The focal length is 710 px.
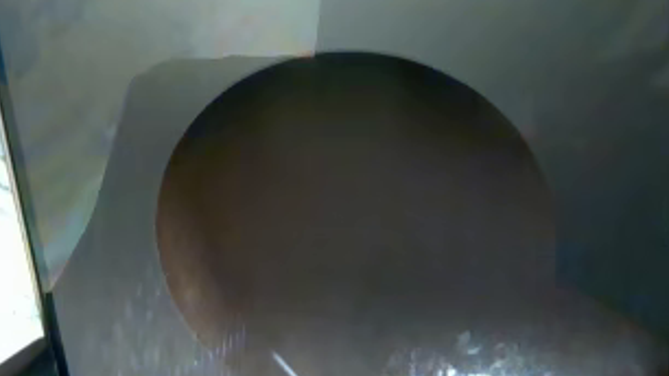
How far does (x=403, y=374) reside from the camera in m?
0.085

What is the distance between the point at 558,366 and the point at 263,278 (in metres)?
0.035

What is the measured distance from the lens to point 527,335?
81mm

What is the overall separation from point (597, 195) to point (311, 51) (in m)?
0.033

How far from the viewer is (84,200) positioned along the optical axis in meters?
0.079

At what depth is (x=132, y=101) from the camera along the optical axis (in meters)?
0.074

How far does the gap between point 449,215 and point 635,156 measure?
0.020m

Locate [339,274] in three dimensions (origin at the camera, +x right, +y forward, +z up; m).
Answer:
(0.001, 0.080, -0.009)

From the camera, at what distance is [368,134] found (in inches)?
2.87

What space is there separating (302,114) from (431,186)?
0.015 m

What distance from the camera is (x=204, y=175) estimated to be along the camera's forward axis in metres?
0.077

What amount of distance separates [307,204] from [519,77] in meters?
0.026

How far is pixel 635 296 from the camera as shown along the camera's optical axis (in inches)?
3.05

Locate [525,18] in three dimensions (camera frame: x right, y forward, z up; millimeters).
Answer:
(18, 66, 16)

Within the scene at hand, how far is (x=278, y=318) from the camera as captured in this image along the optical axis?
0.273 feet

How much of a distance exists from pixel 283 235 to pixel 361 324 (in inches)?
0.56

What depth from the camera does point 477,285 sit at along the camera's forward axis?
0.079 m

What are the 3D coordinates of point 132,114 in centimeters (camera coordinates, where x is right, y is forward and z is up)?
(-2.1, 7.4, 0.8)
